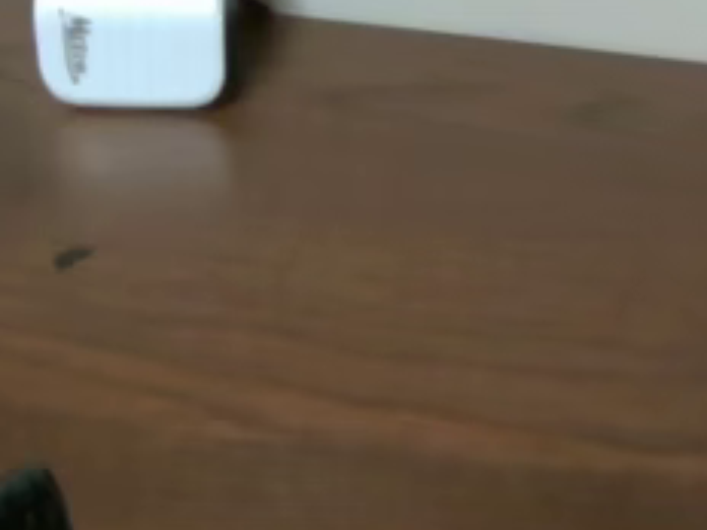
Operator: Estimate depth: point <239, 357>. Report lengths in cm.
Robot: 36.6
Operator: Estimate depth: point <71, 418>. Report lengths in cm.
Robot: 34.6
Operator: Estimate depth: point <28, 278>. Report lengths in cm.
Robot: 40.7
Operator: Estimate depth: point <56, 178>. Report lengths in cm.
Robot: 46.4
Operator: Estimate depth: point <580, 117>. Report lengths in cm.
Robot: 51.1
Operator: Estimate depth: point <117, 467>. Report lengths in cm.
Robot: 32.9
